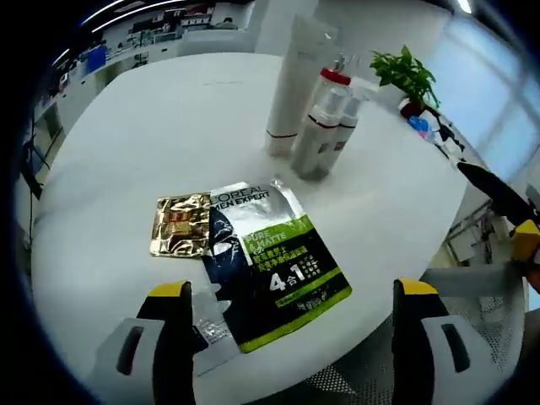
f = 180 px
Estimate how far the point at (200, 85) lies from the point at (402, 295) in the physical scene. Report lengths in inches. approx. 20.4 in
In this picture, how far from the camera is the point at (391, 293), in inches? approx. 6.5 in
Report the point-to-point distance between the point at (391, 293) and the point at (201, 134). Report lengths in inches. approx. 13.1 in
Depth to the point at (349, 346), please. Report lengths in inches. approx. 4.9 in
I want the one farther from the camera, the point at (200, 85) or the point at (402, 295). the point at (200, 85)
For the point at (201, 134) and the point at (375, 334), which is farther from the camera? the point at (201, 134)
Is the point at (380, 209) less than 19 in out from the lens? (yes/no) yes
